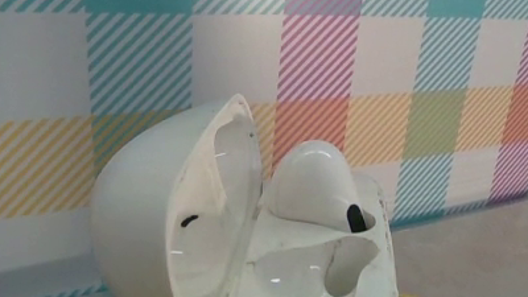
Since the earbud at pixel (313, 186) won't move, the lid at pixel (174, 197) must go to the right in the image to meet it.
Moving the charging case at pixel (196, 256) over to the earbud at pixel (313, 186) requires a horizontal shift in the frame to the right.
